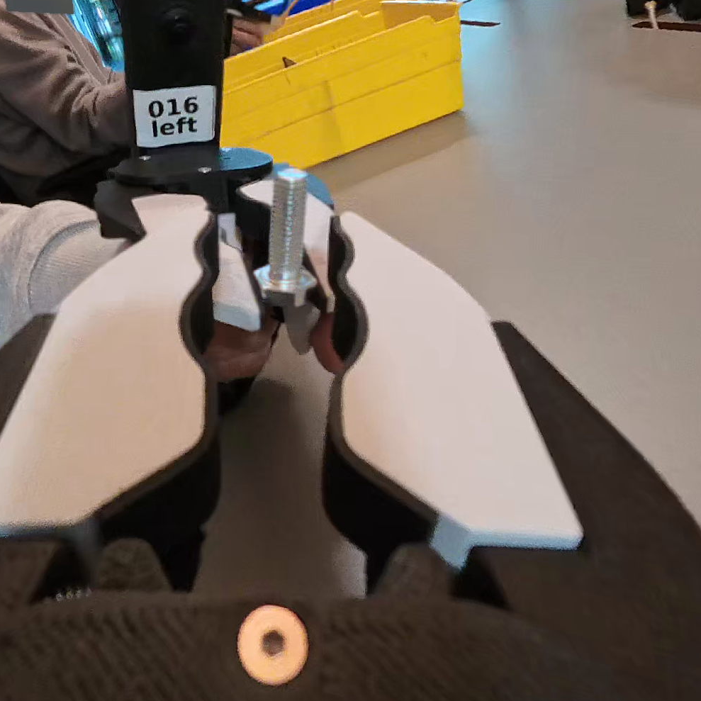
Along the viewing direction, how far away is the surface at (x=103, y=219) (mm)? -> 198
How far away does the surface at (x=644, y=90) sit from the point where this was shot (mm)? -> 493
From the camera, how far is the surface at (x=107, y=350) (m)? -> 0.085
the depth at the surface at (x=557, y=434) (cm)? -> 8.4
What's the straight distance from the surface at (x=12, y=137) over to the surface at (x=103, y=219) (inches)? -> 39.1
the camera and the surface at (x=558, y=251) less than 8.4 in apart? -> No.
